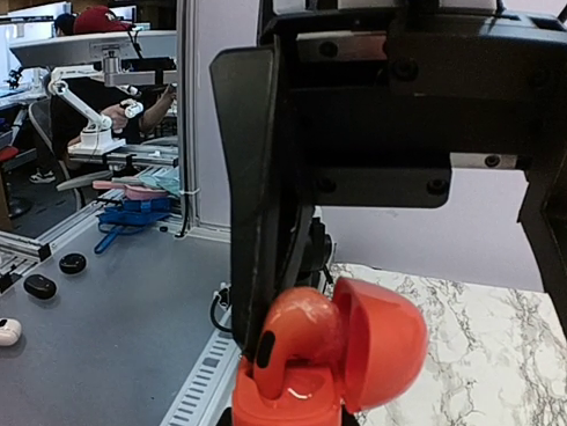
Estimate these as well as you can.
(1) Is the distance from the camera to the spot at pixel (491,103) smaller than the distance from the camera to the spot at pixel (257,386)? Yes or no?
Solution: no
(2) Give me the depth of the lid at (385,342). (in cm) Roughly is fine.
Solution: about 6 cm
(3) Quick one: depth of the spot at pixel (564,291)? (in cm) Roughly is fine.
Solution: about 8 cm
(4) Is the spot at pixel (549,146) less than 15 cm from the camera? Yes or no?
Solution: yes
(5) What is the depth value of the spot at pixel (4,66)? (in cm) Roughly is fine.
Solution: about 288 cm
